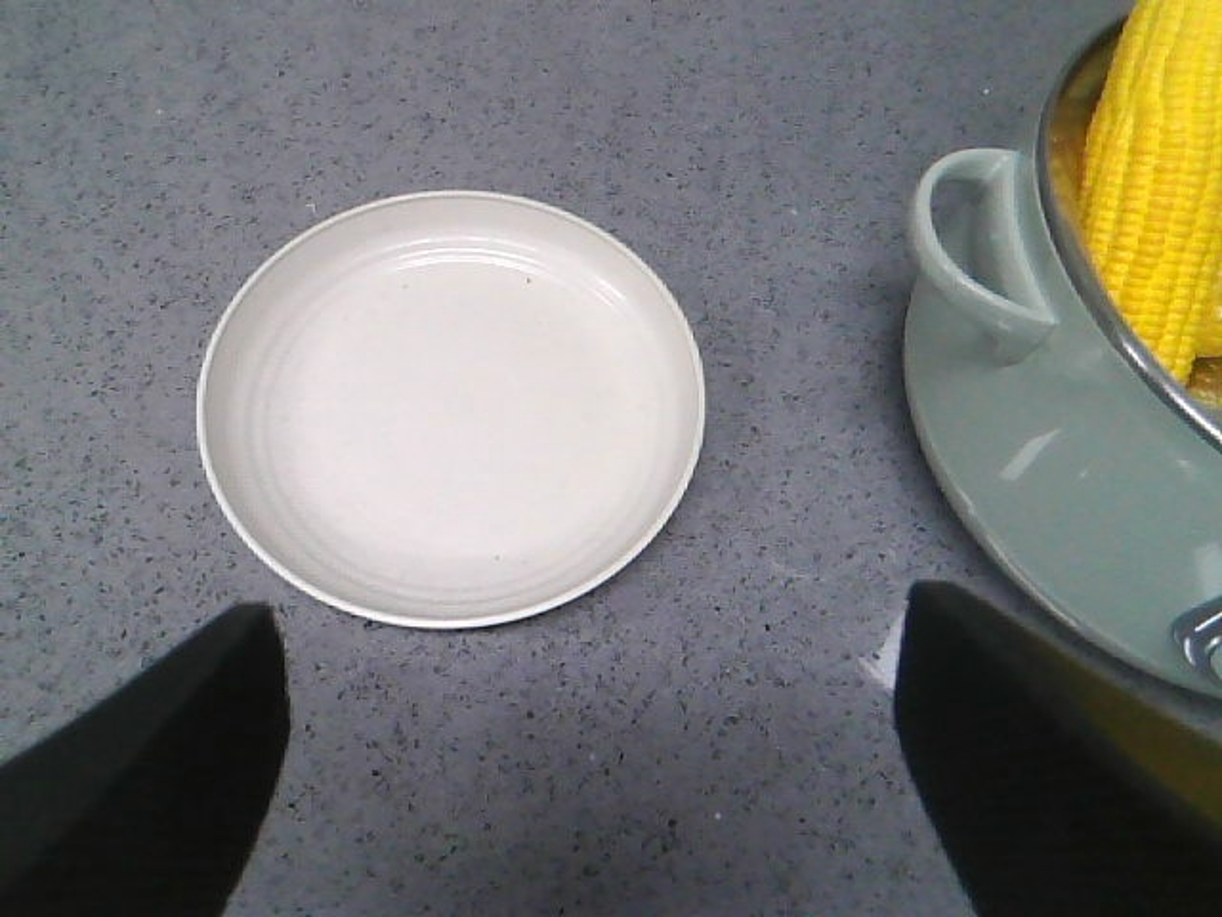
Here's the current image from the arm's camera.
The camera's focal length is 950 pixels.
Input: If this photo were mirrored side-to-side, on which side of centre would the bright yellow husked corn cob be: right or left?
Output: left
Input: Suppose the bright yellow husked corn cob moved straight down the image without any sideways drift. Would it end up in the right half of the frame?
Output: yes
